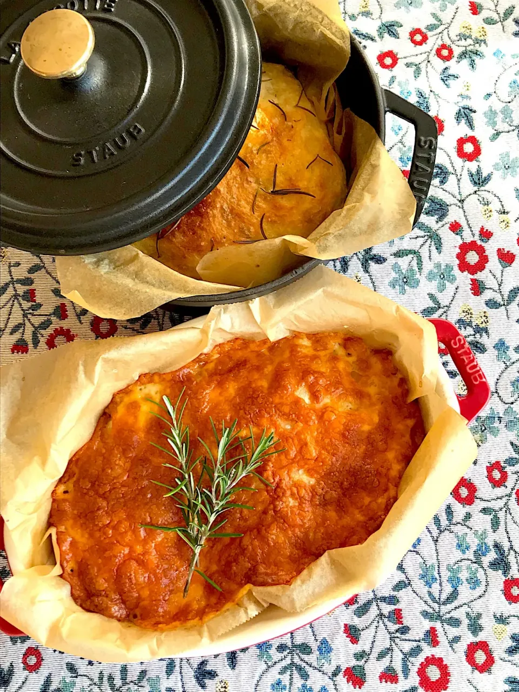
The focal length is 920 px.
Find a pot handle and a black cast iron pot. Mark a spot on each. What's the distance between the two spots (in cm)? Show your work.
Pot handle: at (420, 146), depth: about 56.6 cm
Black cast iron pot: at (372, 112), depth: about 58.6 cm
Offset across the image: about 3.8 cm
Depth offset = 58.6 - 56.6 = 2.0 cm
Distance = sqrt(offset across the image^2 + depth offset^2) = sqrt(3.8^2 + 2.0^2) = 4.3 cm
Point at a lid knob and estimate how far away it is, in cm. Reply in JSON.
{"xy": [57, 44], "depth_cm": 45.8}
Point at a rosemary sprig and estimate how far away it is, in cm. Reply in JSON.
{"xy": [214, 474], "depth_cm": 55.8}
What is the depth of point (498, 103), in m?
0.699
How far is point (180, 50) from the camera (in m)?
0.502
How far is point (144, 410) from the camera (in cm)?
60.3
